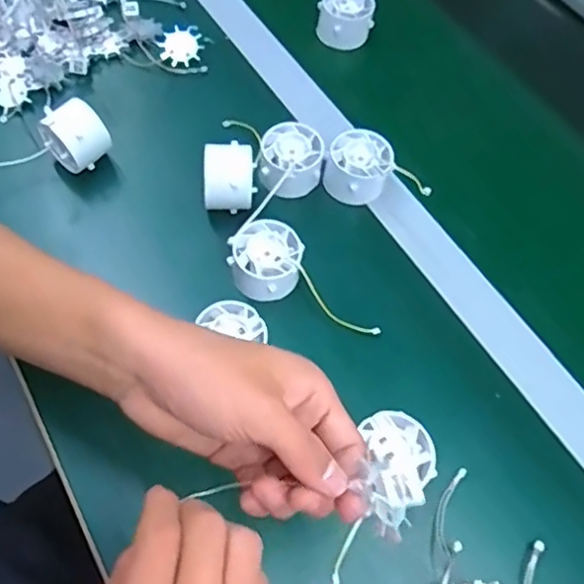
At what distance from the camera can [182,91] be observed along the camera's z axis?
0.543 metres

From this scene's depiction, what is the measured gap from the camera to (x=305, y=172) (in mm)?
483

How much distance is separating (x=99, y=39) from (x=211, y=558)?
475 millimetres

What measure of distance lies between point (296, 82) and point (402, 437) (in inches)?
15.37

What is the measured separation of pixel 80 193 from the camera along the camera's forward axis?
504mm

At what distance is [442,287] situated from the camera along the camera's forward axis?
515 mm

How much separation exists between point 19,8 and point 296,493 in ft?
1.649

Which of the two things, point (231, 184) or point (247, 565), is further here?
point (231, 184)

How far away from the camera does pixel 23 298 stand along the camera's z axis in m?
0.335

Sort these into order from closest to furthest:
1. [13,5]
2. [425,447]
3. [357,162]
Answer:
[425,447] < [357,162] < [13,5]

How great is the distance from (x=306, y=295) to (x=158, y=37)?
0.293 metres

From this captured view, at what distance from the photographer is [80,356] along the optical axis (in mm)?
309

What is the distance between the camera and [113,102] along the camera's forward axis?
1.736 ft

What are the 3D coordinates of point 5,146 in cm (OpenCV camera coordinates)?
(-23.7, -12.0, 48.1)

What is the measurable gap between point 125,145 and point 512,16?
29.15 inches

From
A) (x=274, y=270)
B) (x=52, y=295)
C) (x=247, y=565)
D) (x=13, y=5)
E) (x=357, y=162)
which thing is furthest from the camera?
(x=13, y=5)

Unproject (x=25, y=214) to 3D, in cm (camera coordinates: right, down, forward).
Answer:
(-22.1, -6.4, 48.4)

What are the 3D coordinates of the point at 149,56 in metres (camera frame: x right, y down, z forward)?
(-0.134, -0.221, 0.555)

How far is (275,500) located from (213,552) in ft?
0.131

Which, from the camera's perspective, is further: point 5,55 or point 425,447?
point 5,55

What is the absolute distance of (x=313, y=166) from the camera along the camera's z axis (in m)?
0.479

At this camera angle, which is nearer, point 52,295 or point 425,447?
point 52,295

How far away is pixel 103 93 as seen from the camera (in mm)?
532
